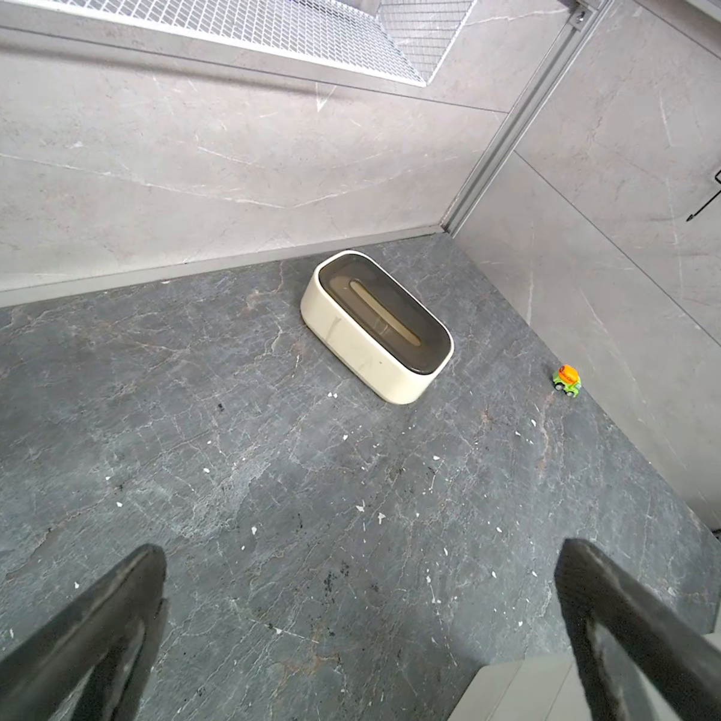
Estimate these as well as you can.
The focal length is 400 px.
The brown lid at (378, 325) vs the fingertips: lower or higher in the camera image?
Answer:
higher
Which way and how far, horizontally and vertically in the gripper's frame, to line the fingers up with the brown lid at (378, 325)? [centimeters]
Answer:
right 1.9 cm; down 11.8 cm
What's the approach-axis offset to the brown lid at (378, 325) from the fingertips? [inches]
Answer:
15.5 in
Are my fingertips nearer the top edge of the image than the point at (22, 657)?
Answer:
yes
